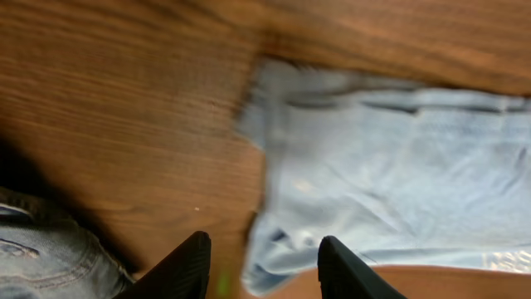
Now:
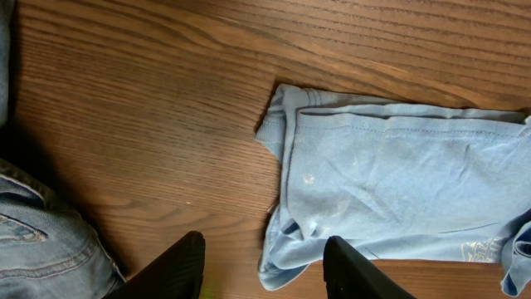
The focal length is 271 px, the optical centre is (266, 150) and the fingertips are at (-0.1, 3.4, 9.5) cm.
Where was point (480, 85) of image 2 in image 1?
out of view
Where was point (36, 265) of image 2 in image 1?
[33, 277]
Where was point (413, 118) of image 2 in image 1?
[453, 112]
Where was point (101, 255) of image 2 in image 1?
[105, 262]
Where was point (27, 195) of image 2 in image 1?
[6, 213]
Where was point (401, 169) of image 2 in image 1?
[425, 176]
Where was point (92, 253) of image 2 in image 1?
[93, 264]
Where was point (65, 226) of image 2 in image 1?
[57, 241]
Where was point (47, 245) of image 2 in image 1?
[41, 260]
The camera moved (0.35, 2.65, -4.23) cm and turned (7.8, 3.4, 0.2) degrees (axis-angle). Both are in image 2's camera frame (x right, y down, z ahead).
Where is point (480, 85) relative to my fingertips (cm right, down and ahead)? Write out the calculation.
Match in image 1: out of view, so can't triangulate
Depth ≈ 19.0 cm
Right of the camera ≈ 15.3 cm
Down from the camera ≈ -4.6 cm
From the fingertips = (right, down, depth) - fingertips = (15.3, -4.6, 19.0) - (-0.1, 3.4, 9.5) = (15.4, -8.0, 9.5) cm
Between the fingers? no
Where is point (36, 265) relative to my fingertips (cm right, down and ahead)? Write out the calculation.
Match in image 1: (33, 277)
Lens distortion: small
Without the rotation = (33, 277) rotated by (-7.8, -3.4, -0.2) degrees = (-17, 336)
Disparity in y = 336 - 265 = 71 px
Pixels from centre = 336 - 150 = 186 px
Depth = (focal length × move down - pixels from centre × move ahead) / disparity = (271 × 2.65 - 186 × (-4.23)) / 71 = (718.15 - (-786.78)) / 71 = 1504.93 / 71 = 21.2 cm
Right of the camera ≈ -18.3 cm
Down from the camera ≈ 9.1 cm
From the fingertips = (right, down, depth) - fingertips = (-18.3, 9.1, 21.2) - (-0.1, 3.4, 9.5) = (-18.2, 5.7, 11.7) cm
Between the fingers? no
